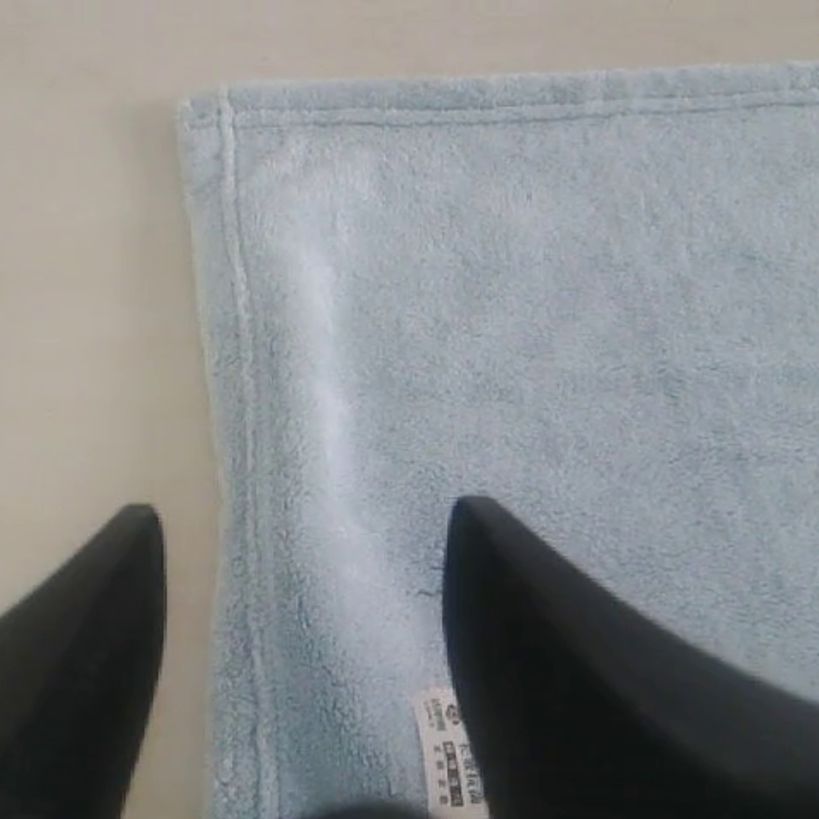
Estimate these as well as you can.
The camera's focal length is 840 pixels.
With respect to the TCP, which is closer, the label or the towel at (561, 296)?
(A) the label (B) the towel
(A)
